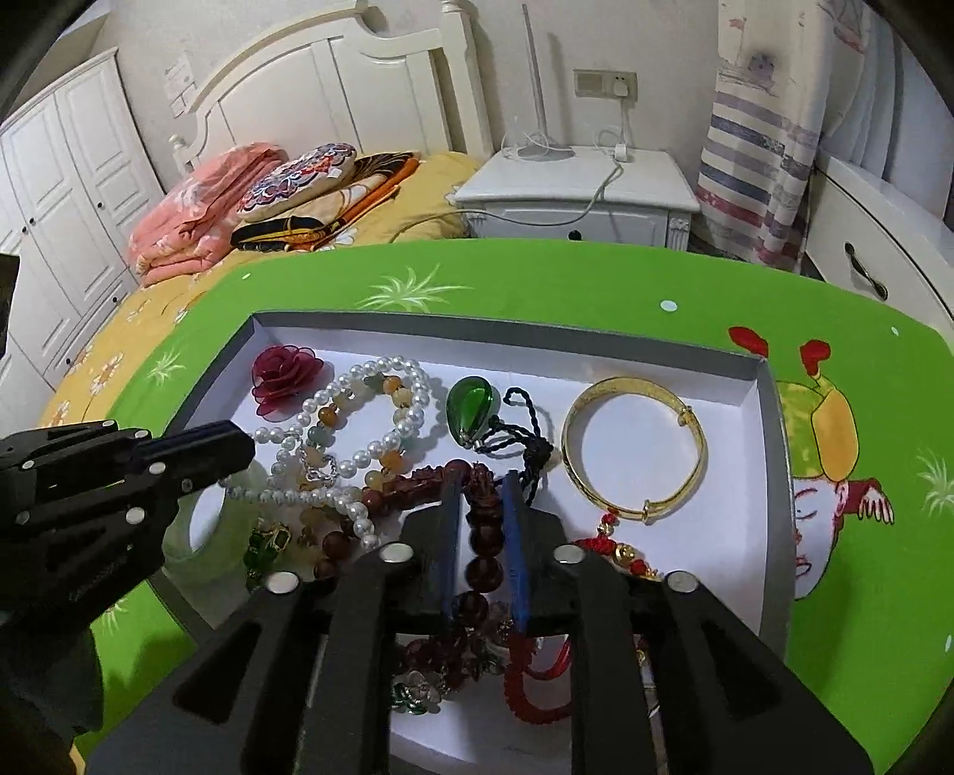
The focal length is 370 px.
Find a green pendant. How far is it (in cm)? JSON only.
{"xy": [471, 396], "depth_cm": 16.0}
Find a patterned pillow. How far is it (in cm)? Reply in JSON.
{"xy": [303, 179], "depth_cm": 72.0}
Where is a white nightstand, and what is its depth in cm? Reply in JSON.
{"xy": [650, 202], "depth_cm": 59.7}
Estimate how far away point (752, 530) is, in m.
0.100
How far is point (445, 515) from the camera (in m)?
0.095
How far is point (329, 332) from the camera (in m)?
0.195
